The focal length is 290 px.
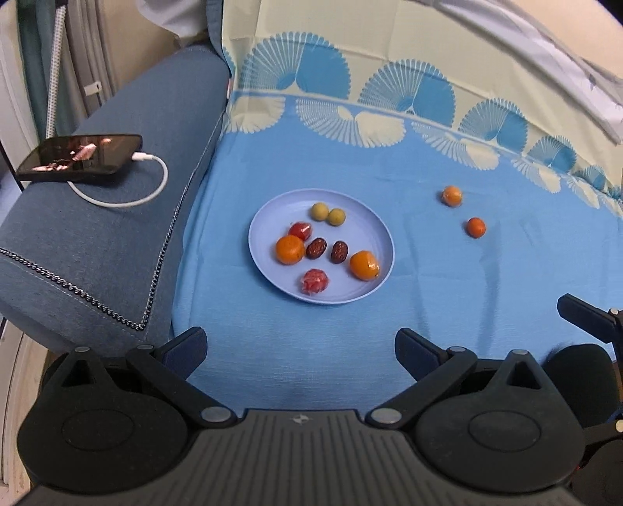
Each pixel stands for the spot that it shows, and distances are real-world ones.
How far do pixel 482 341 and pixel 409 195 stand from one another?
29.4 centimetres

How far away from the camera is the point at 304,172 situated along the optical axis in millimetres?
512

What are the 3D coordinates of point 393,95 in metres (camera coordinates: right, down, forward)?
(0.228, -0.414, 0.623)

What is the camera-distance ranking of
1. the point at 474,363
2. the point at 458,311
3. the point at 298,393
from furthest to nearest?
the point at 458,311 → the point at 298,393 → the point at 474,363

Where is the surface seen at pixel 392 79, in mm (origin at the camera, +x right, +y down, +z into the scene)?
(221, -446, 594)

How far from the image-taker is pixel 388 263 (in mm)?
377

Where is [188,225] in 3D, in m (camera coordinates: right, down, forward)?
(-0.166, -0.050, 0.395)

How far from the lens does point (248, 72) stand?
560mm

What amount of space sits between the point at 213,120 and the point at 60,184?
356 mm

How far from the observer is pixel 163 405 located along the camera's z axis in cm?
5.8

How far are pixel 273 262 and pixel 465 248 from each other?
0.323 metres

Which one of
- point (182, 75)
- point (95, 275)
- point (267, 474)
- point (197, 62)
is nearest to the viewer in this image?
point (267, 474)

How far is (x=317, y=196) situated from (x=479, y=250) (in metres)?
0.296

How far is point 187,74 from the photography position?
0.439 metres

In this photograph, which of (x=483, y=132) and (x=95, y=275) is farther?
(x=483, y=132)

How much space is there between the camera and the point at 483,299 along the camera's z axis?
37.8cm

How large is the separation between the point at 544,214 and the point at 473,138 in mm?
301

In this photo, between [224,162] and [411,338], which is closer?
[411,338]

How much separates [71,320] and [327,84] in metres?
0.683

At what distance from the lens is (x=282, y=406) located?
0.282 metres

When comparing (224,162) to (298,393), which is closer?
(298,393)

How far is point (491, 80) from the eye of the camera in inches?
21.95

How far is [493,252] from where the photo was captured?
44.0 centimetres
